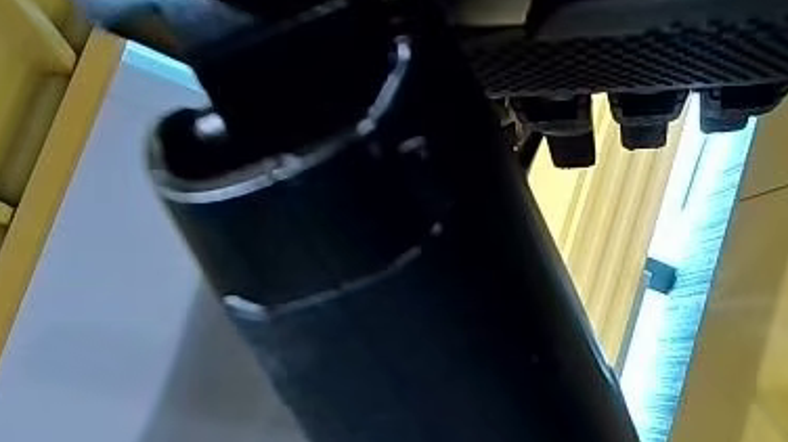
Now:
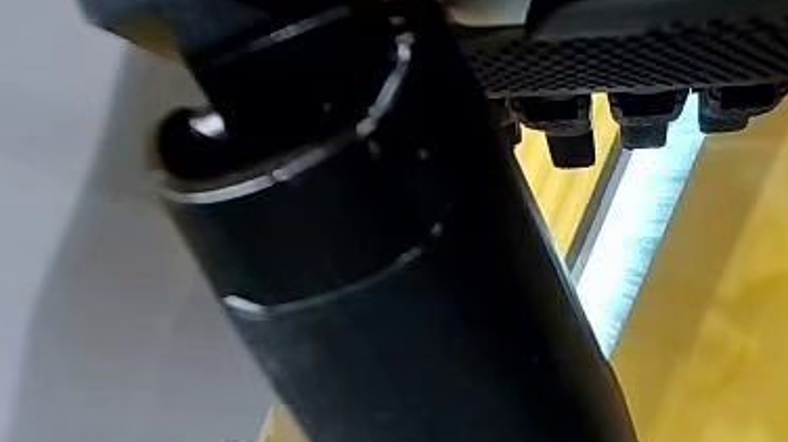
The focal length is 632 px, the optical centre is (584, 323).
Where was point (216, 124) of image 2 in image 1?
on the gripper
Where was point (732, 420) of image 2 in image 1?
out of view
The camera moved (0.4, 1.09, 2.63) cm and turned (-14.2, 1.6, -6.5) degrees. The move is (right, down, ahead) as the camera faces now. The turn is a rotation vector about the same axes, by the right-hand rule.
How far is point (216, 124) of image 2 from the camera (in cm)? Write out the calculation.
Match in image 1: it moves with the camera, so can't triangulate
Estimated depth ≈ 5.9 cm
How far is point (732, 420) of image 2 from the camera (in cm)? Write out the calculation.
Match in image 1: out of view, so can't triangulate
Estimated depth ≈ 56.5 cm
